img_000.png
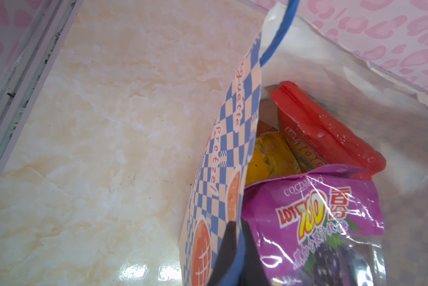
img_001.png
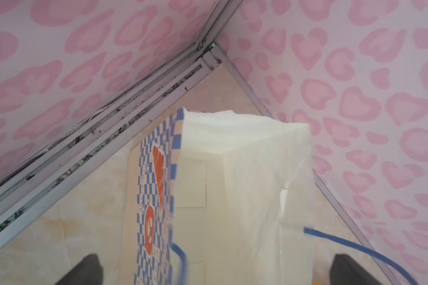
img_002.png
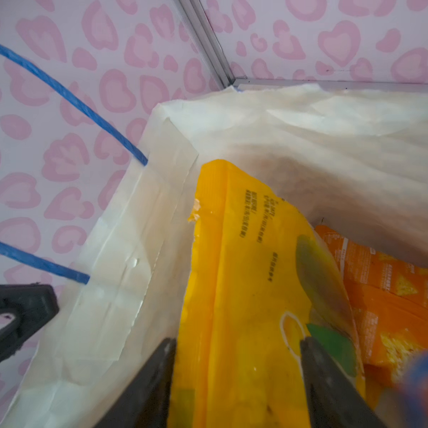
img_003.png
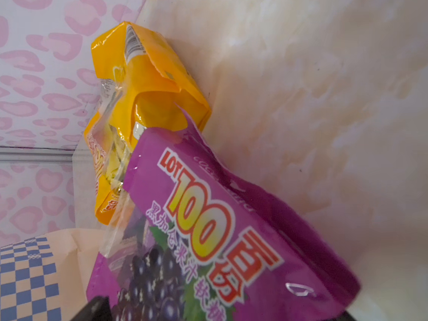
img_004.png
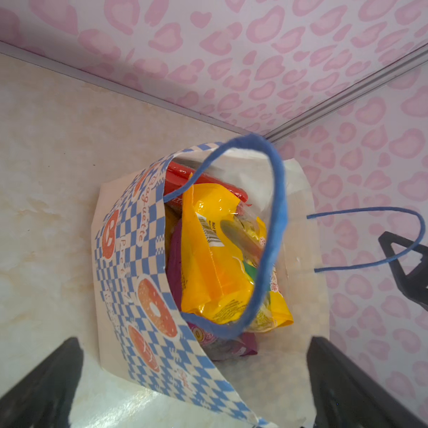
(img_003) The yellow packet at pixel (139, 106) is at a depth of seven inches.
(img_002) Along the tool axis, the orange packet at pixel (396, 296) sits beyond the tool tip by four inches.
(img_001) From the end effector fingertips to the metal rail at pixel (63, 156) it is seventeen inches.
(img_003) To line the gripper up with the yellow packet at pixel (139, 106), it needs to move two inches to the left.
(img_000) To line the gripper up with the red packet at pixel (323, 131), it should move four inches to the right and zero inches up.
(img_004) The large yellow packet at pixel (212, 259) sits five inches from the gripper's fingertips.
